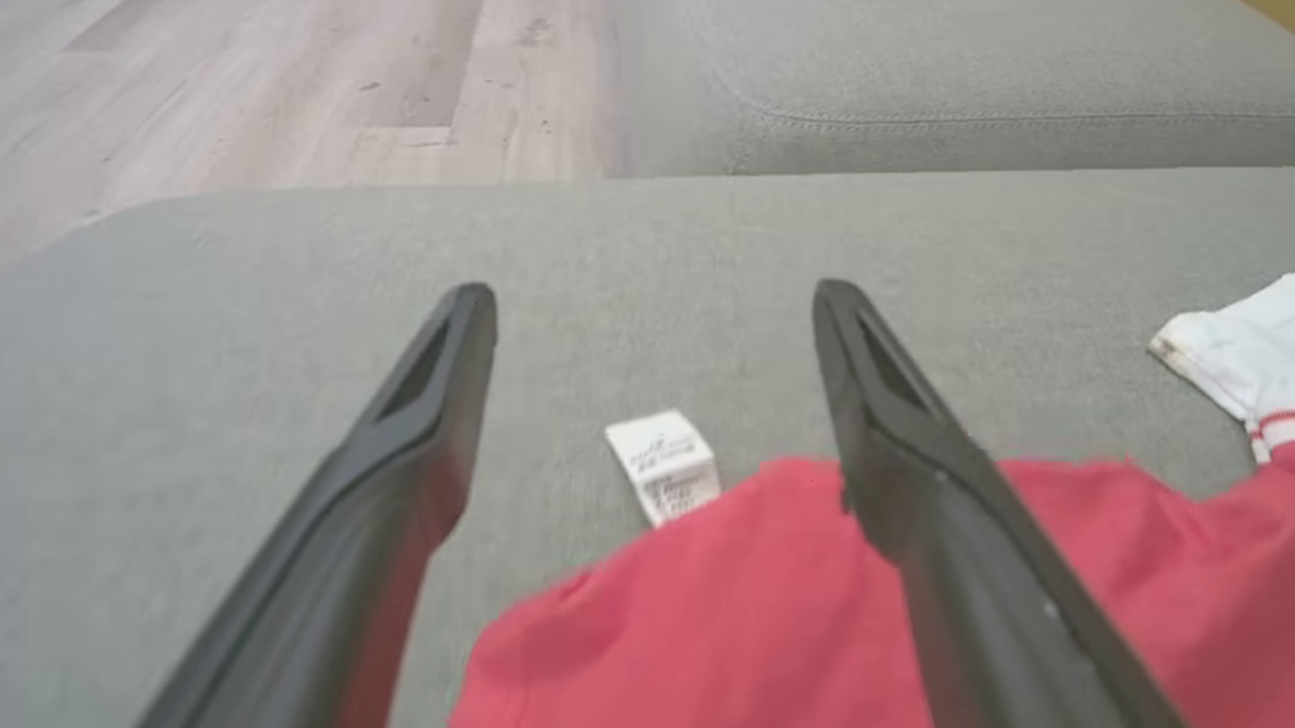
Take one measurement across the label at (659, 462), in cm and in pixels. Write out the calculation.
True size ≈ 2.6 cm
Endpoints: (629, 478), (704, 441)
Apparent size = √((704 − 629)² + (478 − 441)²) = 84 px
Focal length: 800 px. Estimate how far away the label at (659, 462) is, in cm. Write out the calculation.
Distance = focal length × true size / apparent size = 800 × 2.6 / 84 = 24.8 cm
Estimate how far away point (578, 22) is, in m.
1.539
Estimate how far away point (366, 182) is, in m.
1.063
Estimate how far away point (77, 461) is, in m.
0.256
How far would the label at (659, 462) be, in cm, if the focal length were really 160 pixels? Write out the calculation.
Distance = focal length × true size / apparent size = 160 × 2.6 / 84 = 5.0 cm
